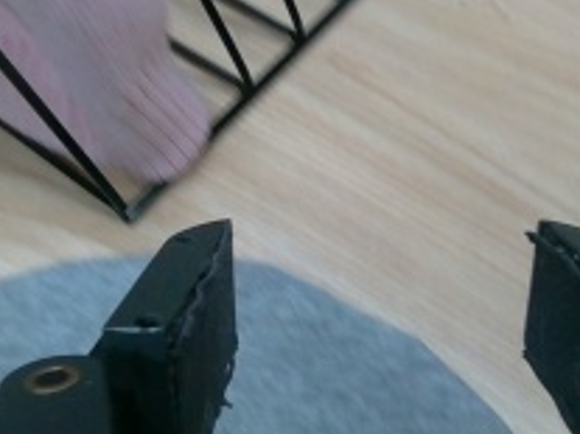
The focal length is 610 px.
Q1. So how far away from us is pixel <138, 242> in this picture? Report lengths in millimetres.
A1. 199 millimetres

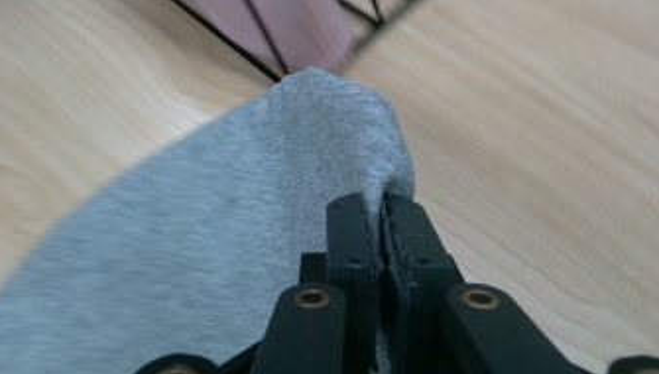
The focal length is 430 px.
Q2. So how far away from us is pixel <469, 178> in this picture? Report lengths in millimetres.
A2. 196 millimetres

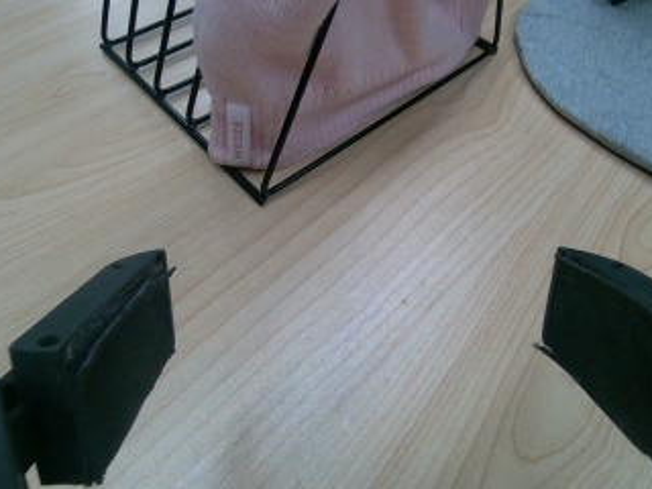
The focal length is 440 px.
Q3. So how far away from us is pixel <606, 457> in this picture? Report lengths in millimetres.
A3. 156 millimetres

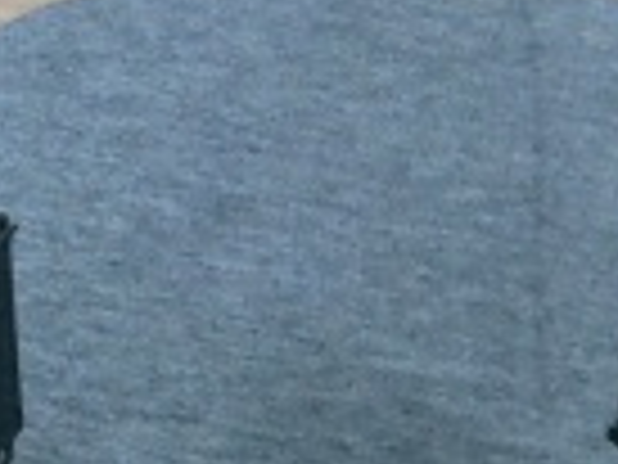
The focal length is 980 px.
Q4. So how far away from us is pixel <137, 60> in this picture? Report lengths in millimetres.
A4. 155 millimetres

